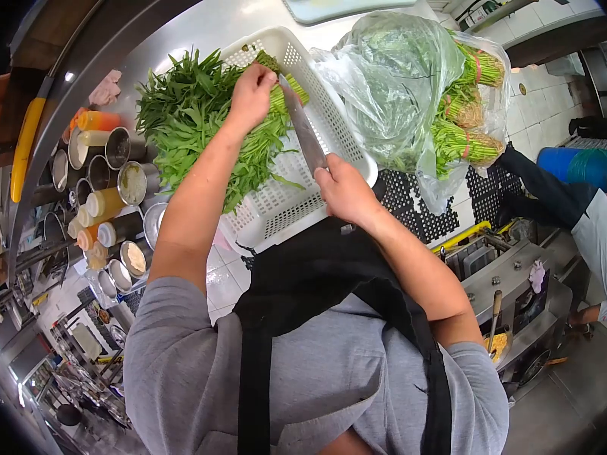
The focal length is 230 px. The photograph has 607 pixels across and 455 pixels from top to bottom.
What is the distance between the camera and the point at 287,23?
17.73 inches

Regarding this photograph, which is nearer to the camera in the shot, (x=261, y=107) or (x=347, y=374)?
(x=347, y=374)

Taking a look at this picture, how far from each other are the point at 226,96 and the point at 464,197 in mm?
1640

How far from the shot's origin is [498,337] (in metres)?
0.683

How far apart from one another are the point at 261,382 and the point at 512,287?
115.4 cm

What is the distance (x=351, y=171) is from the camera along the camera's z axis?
35.9 cm

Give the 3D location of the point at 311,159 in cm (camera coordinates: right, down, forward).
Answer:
(1.5, -12.8, 42.6)

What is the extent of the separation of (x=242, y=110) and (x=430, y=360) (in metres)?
0.455

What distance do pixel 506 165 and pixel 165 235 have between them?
212.8 cm

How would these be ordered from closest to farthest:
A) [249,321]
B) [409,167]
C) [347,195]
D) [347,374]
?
[347,374] → [249,321] → [347,195] → [409,167]

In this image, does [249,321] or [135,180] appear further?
[135,180]

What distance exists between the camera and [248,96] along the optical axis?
0.350m

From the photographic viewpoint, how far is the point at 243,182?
0.506 m

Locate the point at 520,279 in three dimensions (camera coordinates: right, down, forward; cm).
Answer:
(101.3, 25.4, 71.5)

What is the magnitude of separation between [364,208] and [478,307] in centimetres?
85.4

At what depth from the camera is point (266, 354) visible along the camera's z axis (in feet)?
0.601

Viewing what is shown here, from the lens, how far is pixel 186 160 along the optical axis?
0.380 meters

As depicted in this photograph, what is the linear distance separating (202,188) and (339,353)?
0.314 metres

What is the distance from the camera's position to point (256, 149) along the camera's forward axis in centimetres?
47.6

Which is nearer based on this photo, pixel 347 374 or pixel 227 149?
pixel 347 374

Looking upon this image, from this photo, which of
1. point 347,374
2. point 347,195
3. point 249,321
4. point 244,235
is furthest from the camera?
point 244,235

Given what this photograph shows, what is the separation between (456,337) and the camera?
0.264 metres

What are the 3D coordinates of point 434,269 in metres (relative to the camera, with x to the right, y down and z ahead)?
(0.209, 0.068, 0.329)
